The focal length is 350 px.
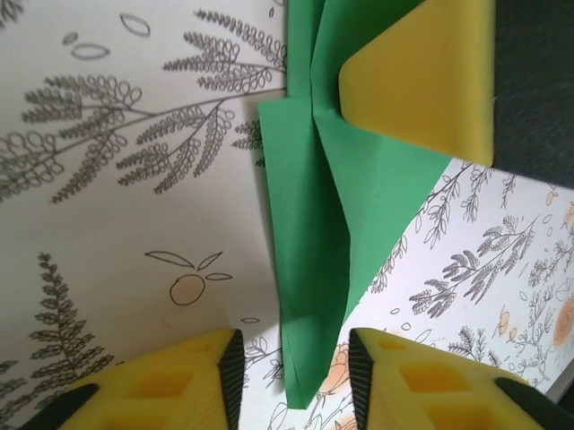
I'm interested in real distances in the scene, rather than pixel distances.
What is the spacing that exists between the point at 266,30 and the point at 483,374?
0.287ft

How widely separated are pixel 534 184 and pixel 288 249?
0.156 meters

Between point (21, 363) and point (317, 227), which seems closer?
point (21, 363)

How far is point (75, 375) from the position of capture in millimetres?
74

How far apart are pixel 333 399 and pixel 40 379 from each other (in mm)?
91

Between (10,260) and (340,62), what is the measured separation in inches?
3.44

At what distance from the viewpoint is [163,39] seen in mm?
72

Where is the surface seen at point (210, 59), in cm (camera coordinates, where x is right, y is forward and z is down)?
(-1.8, 7.8, -3.5)

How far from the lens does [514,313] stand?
201 mm

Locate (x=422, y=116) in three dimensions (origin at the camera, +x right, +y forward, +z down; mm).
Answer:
(27, 72, -21)

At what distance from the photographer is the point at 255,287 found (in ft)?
0.315

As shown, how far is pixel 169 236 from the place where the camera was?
0.263ft

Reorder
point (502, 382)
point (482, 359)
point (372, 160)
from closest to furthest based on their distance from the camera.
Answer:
point (502, 382), point (372, 160), point (482, 359)

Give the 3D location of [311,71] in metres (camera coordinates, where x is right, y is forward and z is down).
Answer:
(0.006, 0.090, -0.037)

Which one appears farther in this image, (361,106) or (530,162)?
(361,106)

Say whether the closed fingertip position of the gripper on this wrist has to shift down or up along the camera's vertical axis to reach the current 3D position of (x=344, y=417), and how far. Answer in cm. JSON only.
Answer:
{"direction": "down", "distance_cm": 4.1}

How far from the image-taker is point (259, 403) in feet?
0.344

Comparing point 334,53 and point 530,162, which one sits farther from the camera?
point 334,53

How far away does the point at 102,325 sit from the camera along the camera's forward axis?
0.075 metres

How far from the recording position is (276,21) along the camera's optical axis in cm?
8.5

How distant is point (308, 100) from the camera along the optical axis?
92 millimetres

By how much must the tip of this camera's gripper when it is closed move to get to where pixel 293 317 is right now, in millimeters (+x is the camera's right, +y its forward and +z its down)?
(-1, 11, -4)

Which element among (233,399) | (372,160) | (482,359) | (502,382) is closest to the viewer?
(502,382)

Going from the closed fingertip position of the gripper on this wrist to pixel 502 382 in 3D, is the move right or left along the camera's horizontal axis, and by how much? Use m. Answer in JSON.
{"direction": "right", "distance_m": 0.036}

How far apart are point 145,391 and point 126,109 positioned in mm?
57

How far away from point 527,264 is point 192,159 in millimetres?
202

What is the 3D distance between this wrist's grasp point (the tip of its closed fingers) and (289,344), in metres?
0.013
